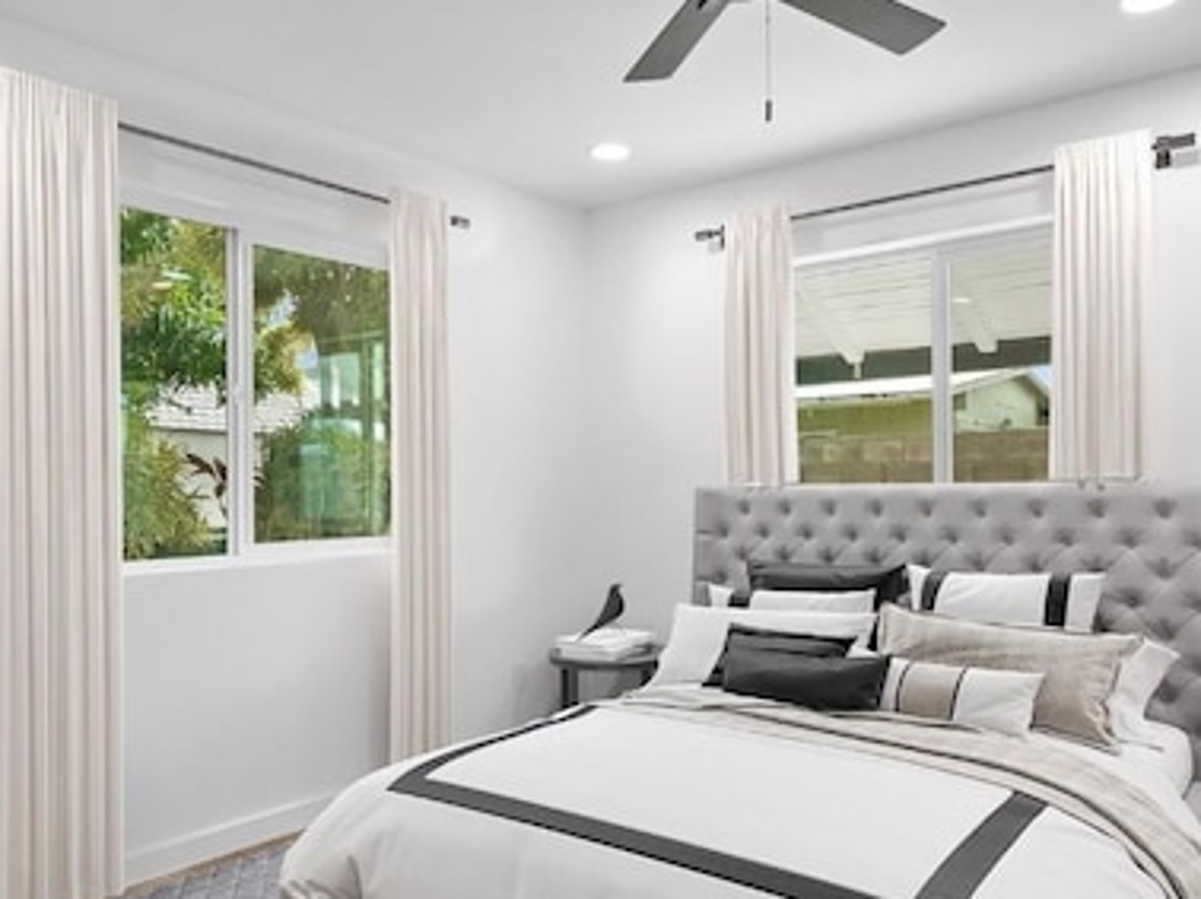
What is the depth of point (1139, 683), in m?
3.162
